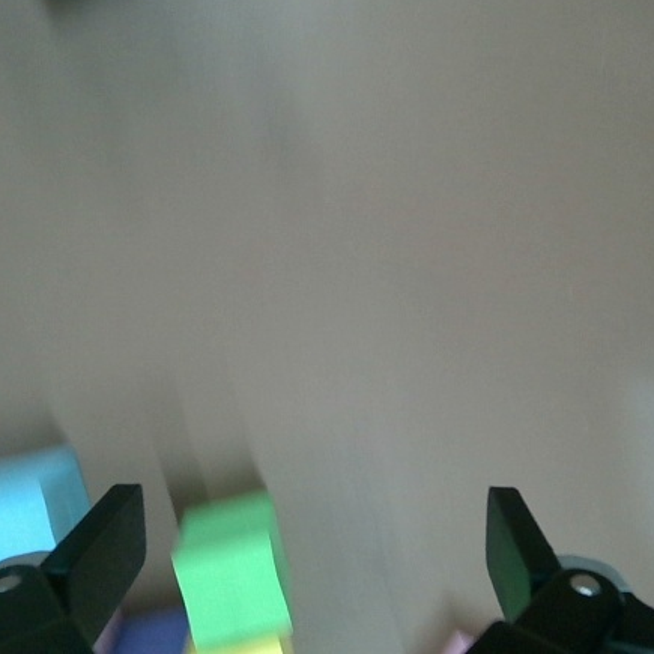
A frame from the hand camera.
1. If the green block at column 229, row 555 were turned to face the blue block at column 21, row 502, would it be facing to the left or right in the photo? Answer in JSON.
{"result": "left"}
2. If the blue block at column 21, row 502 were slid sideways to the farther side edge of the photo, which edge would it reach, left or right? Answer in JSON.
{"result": "right"}
